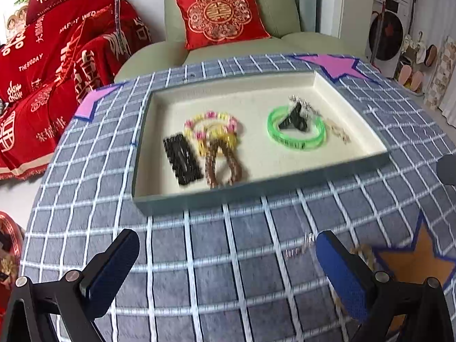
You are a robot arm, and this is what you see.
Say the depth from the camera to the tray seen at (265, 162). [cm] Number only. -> 23.7
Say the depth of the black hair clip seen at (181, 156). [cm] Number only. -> 24.3
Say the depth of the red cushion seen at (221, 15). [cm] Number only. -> 81.2
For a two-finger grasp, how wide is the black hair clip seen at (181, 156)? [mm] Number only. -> 30
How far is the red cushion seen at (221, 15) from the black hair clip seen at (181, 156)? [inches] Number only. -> 36.2
